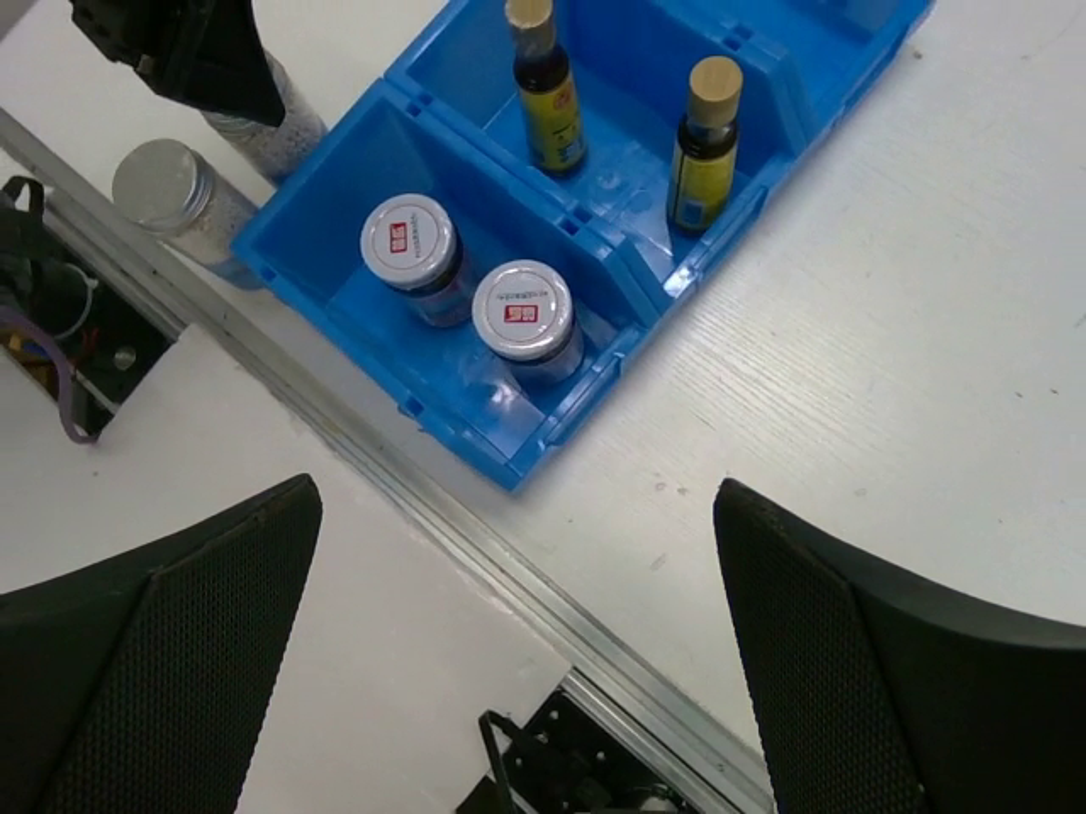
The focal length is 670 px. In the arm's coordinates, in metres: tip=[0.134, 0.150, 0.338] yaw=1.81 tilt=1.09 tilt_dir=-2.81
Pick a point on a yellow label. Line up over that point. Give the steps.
Yellow label: at (555, 139)
Going straight down, the gripper lands at: (610, 531)
Error right in the image ≈ -0.033 m
Error up in the image ≈ 0.271 m
Image right, in the arm's axes = (cos(yaw), sin(yaw)) = (cos(1.81), sin(1.81)) = (-0.237, 0.972)
Image up, in the arm's axes = (-sin(yaw), cos(yaw)) = (-0.972, -0.237)
Move = error right × image right + error up × image up = -0.033 × (-0.237, 0.972) + 0.271 × (-0.972, -0.237) = (-0.256, -0.096) m
New position = tip + move = (0.134, 0.150) + (-0.256, -0.096) = (-0.122, 0.054) m
Distance to move = √((-0.256)² + (-0.096)²) = 0.273 m
Already lined up (within 0.02 m)? 0.273 ≥ 0.02, so no
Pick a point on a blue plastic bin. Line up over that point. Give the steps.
Blue plastic bin: at (435, 131)
Going straight down, the gripper lands at: (610, 531)
Error right in the image ≈ -0.099 m
Error up in the image ≈ 0.242 m
Image right, in the arm's axes = (cos(yaw), sin(yaw)) = (cos(1.81), sin(1.81)) = (-0.237, 0.972)
Image up, in the arm's axes = (-sin(yaw), cos(yaw)) = (-0.972, -0.237)
Move = error right × image right + error up × image up = -0.099 × (-0.237, 0.972) + 0.242 × (-0.972, -0.237) = (-0.212, -0.154) m
New position = tip + move = (0.134, 0.150) + (-0.212, -0.154) = (-0.078, -0.004) m
Distance to move = √((-0.212)² + (-0.154)²) = 0.262 m
Already lined up (within 0.02 m)? 0.262 ≥ 0.02, so no
